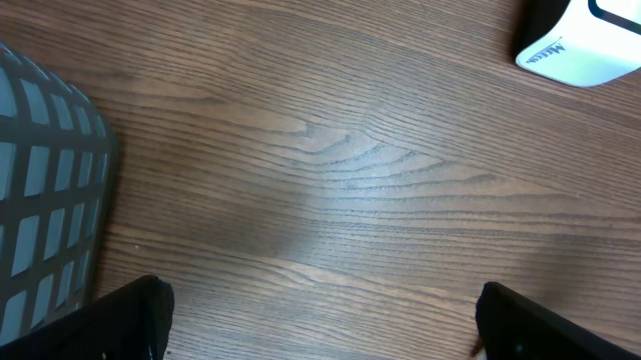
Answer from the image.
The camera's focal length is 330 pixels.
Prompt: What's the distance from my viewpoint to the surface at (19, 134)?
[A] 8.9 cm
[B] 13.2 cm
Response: B

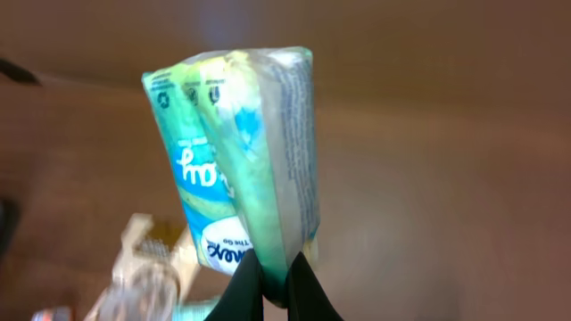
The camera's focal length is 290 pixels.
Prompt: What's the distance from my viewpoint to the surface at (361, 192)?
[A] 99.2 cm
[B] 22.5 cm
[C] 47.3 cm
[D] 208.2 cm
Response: C

